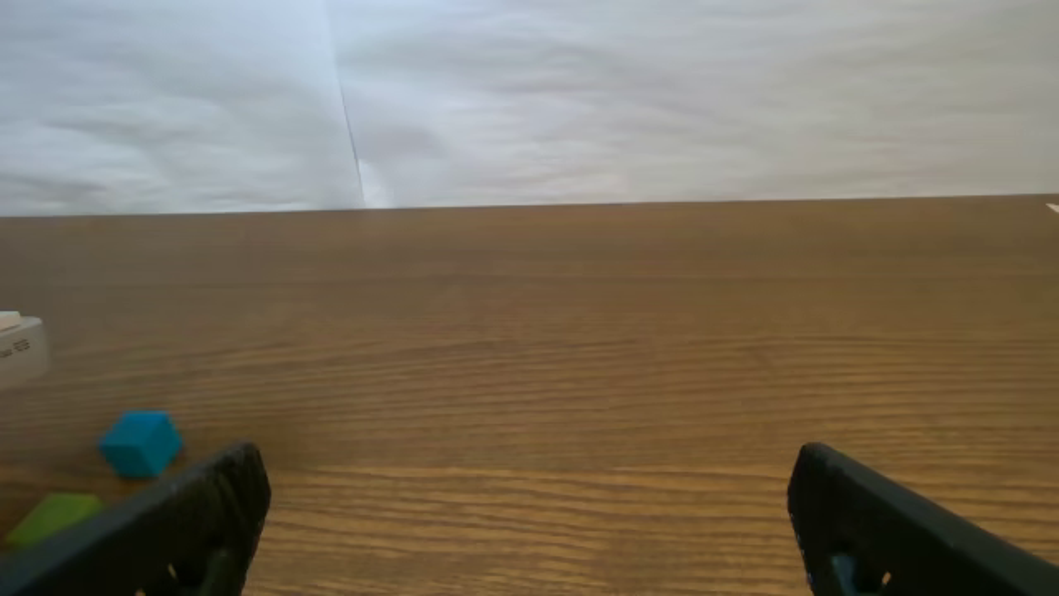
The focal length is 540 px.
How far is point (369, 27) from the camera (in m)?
0.54
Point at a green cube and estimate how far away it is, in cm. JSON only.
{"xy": [63, 507], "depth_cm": 26.5}
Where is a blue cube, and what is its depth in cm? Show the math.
Position in the image: (141, 441)
Endpoints: (118, 420), (164, 466)
Size in the image = √((164 − 118)² + (466 − 420)²) = 65 px
True size ≈ 3.8 cm
Distance = focal length × true size / size in the image = 540 × 3.8 / 65 = 31.6 cm
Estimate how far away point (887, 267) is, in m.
0.49
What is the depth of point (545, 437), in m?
0.33
